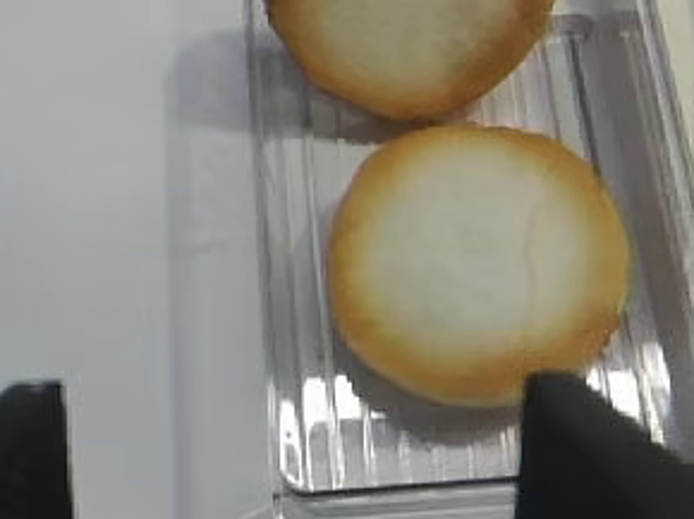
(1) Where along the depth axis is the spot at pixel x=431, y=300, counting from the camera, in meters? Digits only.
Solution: 0.37
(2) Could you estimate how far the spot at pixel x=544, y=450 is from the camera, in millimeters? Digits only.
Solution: 110
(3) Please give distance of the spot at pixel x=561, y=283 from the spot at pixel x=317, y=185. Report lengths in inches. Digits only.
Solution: 4
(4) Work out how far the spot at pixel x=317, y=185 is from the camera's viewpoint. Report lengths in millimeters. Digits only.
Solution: 420
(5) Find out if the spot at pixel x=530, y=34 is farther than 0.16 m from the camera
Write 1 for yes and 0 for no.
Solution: 1
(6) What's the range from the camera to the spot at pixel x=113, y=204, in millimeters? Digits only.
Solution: 422
